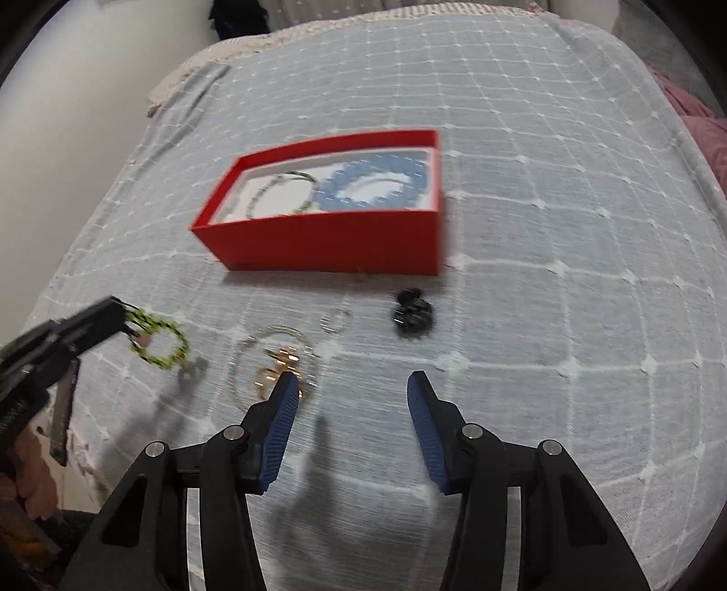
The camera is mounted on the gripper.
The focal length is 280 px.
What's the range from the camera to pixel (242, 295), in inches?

It's 8.1 inches away.

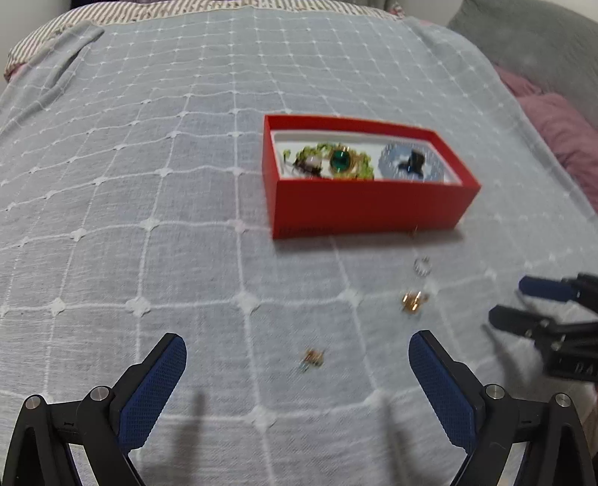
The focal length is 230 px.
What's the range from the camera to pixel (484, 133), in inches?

It's 16.7 inches away.

